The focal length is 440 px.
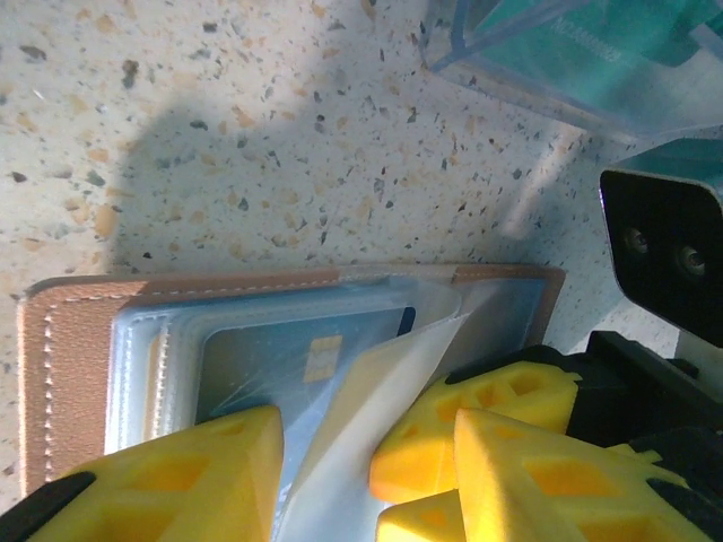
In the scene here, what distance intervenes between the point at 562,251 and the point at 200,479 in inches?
5.69

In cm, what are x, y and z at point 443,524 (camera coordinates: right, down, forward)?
(1.8, 5.7, 9.7)

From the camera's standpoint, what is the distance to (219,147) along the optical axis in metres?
0.08

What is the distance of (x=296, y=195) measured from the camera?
0.307ft

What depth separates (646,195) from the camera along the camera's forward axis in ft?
0.35

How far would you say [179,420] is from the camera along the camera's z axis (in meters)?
0.09

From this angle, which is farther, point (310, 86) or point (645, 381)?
point (645, 381)

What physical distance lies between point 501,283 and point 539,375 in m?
0.03

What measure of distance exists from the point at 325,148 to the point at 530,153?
7.0 cm

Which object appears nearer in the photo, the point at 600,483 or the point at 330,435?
the point at 600,483

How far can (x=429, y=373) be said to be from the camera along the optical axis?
0.13m

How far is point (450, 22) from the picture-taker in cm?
9.6

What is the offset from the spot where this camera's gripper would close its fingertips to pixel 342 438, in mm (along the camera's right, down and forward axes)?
(-6, 9, 20)

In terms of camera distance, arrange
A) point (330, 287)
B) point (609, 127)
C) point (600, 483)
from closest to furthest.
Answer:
1. point (600, 483)
2. point (330, 287)
3. point (609, 127)

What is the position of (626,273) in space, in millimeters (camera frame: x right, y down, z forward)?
(77, 1, 127)

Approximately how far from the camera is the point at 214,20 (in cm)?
7.3

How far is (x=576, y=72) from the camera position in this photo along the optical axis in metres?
0.11

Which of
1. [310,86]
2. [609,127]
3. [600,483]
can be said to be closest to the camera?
[600,483]

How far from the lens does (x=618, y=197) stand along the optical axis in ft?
0.39

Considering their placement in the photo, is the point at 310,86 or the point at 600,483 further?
the point at 310,86

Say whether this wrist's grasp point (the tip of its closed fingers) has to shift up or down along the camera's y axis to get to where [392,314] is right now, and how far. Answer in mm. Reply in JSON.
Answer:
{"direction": "up", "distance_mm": 23}

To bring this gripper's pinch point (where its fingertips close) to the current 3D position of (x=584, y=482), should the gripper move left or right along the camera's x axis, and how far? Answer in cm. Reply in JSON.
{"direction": "right", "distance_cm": 3.4}

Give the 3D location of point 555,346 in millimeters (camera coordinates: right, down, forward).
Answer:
(84, 33, 190)

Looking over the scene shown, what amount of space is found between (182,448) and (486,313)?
0.341ft

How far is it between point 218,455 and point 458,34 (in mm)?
95

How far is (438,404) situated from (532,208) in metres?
0.07

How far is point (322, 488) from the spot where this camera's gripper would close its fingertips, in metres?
0.03
